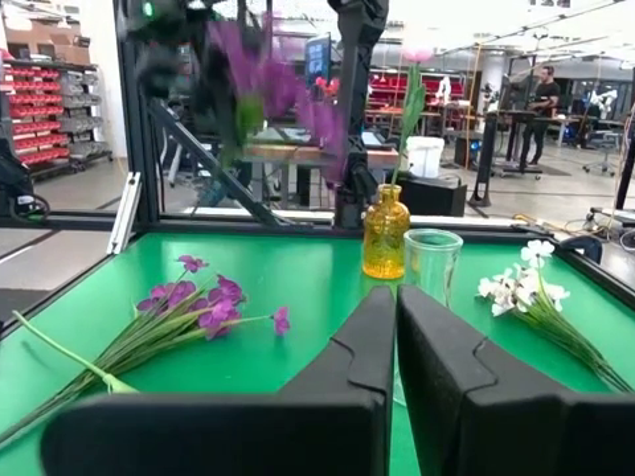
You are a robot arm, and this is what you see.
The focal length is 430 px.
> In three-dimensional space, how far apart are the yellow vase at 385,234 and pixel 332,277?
95 millimeters.
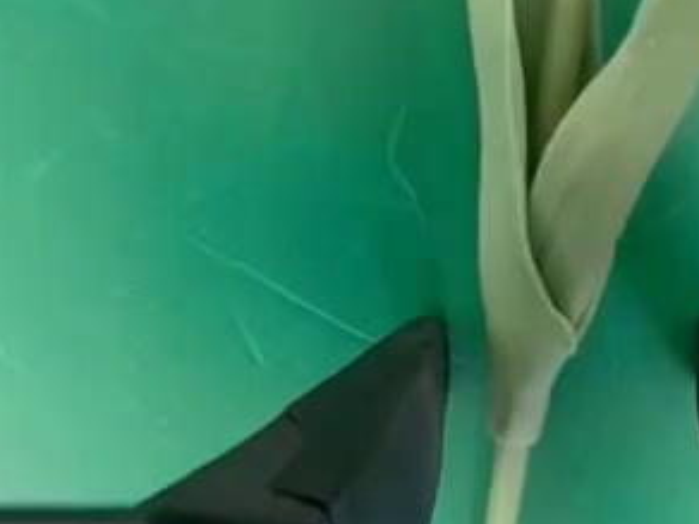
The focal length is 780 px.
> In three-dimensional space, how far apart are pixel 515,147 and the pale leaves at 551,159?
5 millimeters.
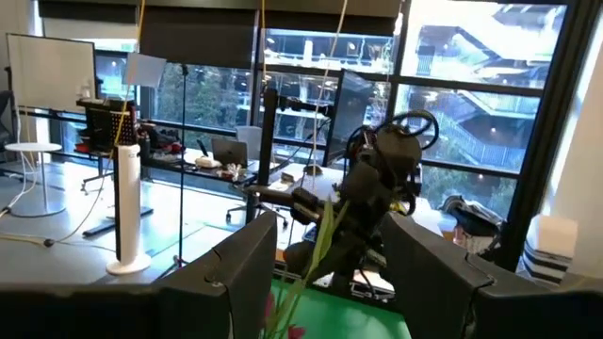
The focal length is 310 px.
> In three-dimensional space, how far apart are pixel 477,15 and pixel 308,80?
1806 millimeters.
